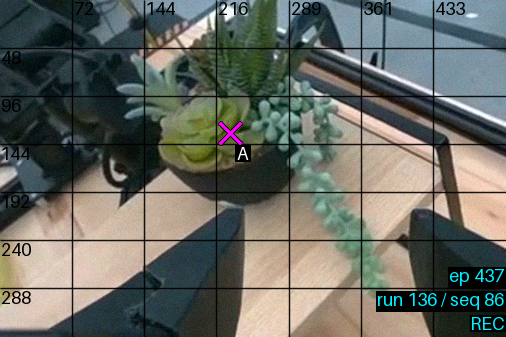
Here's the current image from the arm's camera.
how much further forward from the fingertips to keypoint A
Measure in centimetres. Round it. The gripper's remaining advance to be level with keypoint A is 21 centimetres.
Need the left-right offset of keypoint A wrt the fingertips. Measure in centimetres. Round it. In the left-right direction, keypoint A is displaced from the claw by 5 centimetres to the left.
